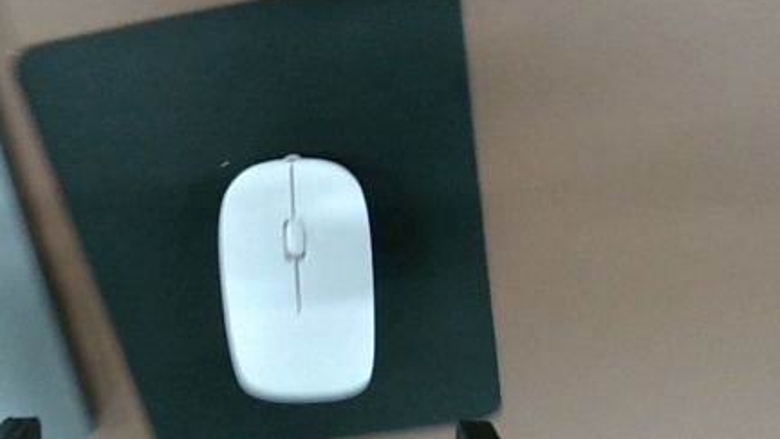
Q: Before grasping, in my camera's picture, do I need to go up or down to point straight at the mouse at [295, 277]?
A: Up
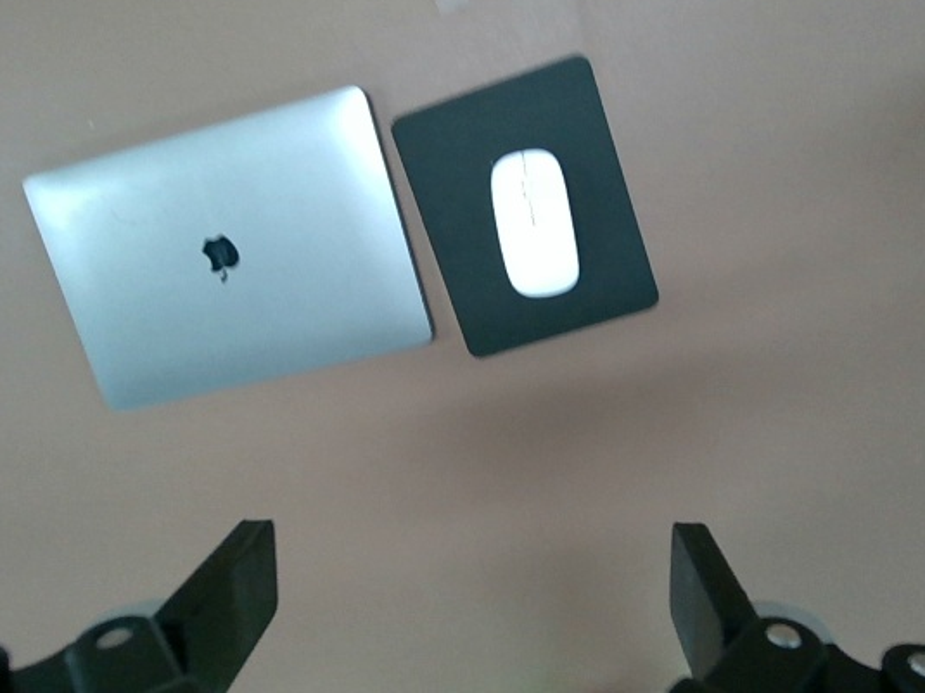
Q: Before grasping, in my camera's picture, do I need to go up or down to point straight at the mouse?
A: Up
